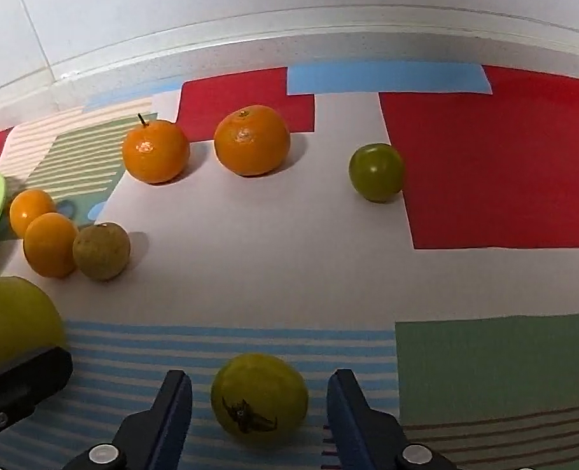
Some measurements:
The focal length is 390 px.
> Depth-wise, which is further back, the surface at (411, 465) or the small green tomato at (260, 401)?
Farther: the small green tomato at (260, 401)
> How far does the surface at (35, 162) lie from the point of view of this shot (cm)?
Approximately 28.7 cm.
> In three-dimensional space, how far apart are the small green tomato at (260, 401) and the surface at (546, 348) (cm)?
That's roughly 11.1 cm.
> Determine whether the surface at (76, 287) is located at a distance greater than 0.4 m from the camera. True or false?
false
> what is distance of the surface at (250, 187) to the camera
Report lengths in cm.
The surface at (250, 187) sits about 21.3 cm away.
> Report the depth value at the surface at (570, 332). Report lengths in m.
Roughly 0.126 m from the viewpoint.
